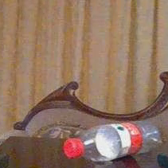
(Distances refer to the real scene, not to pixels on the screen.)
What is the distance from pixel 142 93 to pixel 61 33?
2.485ft

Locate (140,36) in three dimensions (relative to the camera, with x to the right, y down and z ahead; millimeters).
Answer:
(420, -356, 2367)

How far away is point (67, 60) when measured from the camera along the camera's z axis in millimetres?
2403

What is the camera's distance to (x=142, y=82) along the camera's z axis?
93.53 inches

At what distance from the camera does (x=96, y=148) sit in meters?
0.546

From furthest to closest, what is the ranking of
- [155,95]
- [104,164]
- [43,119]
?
[155,95]
[43,119]
[104,164]

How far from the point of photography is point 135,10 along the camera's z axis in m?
2.388

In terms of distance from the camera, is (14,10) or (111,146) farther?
(14,10)

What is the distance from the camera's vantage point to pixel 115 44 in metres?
2.398

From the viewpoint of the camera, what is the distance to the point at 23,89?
242.9 centimetres

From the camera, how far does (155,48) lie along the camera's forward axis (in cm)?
238.1

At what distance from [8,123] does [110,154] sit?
1.992 metres

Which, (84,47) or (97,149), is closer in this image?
(97,149)

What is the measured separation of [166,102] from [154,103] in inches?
2.84

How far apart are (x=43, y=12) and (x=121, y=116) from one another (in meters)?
1.061

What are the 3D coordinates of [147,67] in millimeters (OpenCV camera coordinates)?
(473, -124, 2368)

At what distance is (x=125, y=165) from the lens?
0.529 meters
